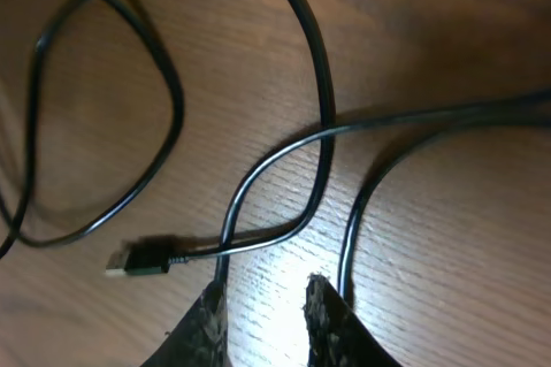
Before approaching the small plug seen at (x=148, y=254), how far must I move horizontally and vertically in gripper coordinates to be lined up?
The gripper should go 5.4cm left and 3.5cm down.

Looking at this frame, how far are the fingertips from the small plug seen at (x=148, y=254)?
Looks like 10.1cm.

